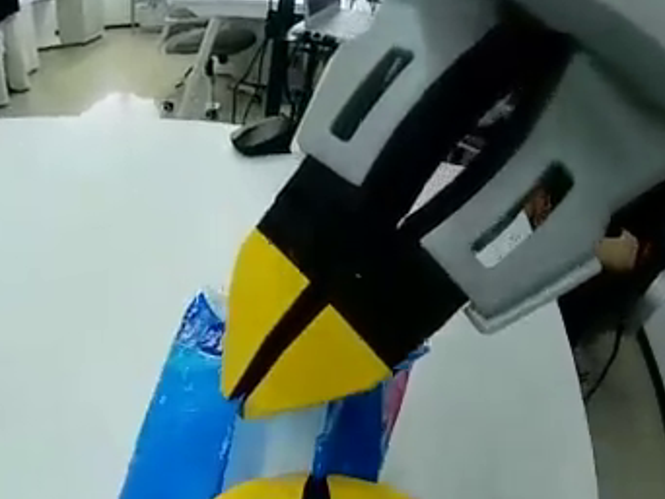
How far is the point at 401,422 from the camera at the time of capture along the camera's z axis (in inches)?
10.73

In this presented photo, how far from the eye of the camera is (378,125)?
86 mm

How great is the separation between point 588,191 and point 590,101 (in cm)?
1.8

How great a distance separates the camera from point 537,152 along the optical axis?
2.89 inches

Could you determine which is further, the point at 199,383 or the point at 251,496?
the point at 199,383

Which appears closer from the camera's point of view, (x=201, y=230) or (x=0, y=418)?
(x=0, y=418)

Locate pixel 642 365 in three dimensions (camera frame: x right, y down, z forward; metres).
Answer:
(1.359, 0.468, 1.356)

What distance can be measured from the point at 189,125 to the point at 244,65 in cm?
197.6

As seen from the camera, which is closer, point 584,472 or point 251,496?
point 251,496

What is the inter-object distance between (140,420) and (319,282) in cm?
22.5

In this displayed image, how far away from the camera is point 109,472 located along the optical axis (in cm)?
20.8

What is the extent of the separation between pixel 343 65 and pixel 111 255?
0.336 m

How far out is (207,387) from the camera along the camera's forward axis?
0.126 meters

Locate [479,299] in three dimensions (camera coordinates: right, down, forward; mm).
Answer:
(29, 10, 78)

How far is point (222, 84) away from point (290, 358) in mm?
2611

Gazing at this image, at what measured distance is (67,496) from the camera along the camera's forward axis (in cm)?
18.8

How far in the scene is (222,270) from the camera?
356mm

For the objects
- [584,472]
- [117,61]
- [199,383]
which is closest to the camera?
[199,383]

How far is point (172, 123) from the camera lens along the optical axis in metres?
0.560

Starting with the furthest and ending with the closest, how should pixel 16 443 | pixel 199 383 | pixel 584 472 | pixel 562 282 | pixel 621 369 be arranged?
pixel 621 369, pixel 584 472, pixel 16 443, pixel 199 383, pixel 562 282

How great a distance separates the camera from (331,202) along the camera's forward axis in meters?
0.090

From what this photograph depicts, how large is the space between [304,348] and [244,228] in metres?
0.324

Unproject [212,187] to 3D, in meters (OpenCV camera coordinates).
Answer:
(-0.134, -0.072, 0.447)
